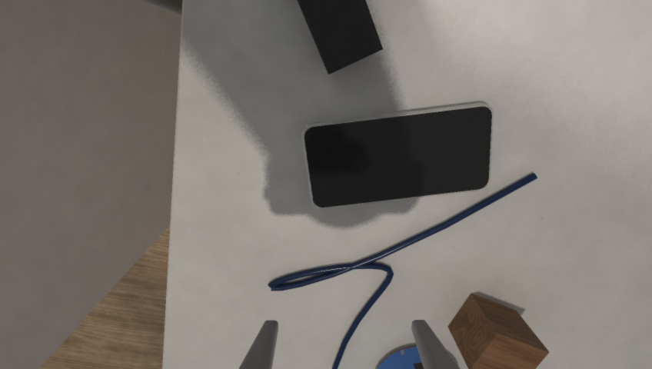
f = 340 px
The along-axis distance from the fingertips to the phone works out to 4.7 in.
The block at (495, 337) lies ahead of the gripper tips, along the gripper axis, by 3.1 in.
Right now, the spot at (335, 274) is 5.3 in from the gripper tips.
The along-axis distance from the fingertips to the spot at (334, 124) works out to 4.7 in.
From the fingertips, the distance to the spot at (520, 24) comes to 9.2 in.
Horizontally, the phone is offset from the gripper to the right.
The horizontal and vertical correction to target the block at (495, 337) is 5.0 in right and 3.3 in down.
